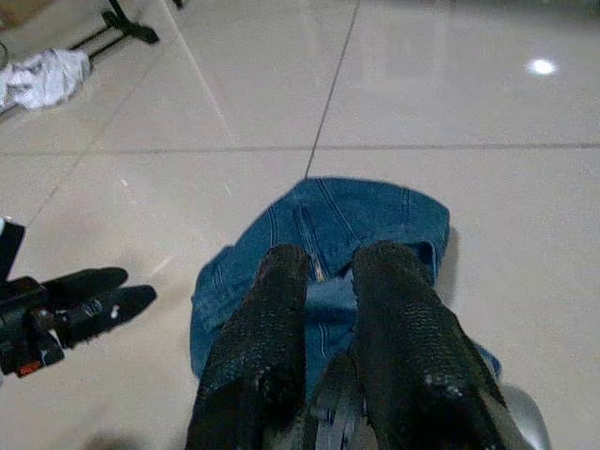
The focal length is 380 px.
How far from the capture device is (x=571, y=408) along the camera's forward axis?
0.400m

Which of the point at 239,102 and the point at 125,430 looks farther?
the point at 239,102

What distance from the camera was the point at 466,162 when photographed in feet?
2.011

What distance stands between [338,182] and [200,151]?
14.62 inches

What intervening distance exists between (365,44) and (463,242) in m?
0.569

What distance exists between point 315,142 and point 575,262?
0.453 metres

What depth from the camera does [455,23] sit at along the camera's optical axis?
0.852m

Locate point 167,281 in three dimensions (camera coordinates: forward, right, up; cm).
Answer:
(59.5, -21.2, -9.5)

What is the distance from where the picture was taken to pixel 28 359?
0.863 feet

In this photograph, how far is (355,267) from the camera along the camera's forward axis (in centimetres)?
9.6

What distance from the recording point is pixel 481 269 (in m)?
0.504

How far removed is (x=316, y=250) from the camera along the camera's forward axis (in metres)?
0.522

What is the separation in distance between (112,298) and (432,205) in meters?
0.383

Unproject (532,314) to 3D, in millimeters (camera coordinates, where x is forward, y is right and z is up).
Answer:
(460, 279, -113)

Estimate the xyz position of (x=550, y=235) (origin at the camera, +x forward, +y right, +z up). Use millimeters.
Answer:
(510, 334, -19)

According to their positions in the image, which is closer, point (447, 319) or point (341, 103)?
point (447, 319)

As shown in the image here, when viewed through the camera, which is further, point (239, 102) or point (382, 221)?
point (239, 102)

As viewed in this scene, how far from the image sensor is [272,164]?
2.348 ft

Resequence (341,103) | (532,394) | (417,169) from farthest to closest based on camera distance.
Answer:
(341,103) → (417,169) → (532,394)

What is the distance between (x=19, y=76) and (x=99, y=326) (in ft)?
4.098

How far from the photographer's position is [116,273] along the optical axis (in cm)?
37.1

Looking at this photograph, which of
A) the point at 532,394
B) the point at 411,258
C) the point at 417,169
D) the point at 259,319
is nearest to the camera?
the point at 259,319

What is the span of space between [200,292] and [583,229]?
513mm
